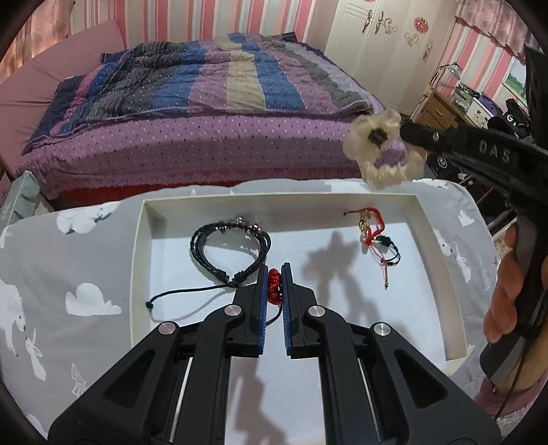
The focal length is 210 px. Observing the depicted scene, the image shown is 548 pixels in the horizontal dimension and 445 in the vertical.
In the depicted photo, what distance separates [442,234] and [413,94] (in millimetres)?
2793

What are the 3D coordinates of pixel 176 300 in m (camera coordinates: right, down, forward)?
(-0.084, 0.071, 0.159)

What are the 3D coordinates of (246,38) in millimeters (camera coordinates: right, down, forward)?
(-274, -1779, 1514)

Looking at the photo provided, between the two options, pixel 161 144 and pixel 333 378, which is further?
pixel 161 144

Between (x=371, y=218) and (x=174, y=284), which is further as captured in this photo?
(x=371, y=218)

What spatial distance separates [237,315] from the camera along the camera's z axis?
7.1 centimetres

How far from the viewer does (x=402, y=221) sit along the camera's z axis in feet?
0.828

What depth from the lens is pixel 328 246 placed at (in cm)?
21.4

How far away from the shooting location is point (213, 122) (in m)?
0.727

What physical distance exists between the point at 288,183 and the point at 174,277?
0.167 metres

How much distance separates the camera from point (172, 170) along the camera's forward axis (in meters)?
0.785

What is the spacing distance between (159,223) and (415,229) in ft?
1.023

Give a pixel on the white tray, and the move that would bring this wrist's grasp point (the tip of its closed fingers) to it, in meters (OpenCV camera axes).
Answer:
[136, 274], offset (-0.109, 0.009, 0.008)

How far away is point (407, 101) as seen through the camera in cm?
204.3

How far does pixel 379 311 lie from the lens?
0.183 metres

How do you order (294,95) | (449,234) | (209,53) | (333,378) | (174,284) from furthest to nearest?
(209,53) → (294,95) → (449,234) → (174,284) → (333,378)

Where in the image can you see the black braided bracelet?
(229, 252)

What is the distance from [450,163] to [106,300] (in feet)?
7.952

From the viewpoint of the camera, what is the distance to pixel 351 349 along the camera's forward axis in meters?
0.052
